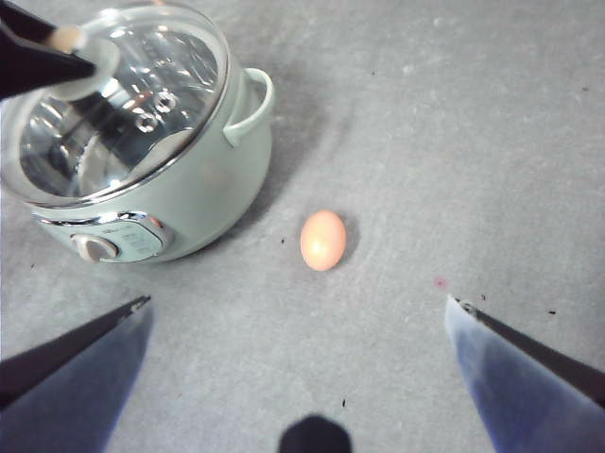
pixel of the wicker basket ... No wicker basket in view.
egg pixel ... <322, 240>
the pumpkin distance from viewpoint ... Not in view.
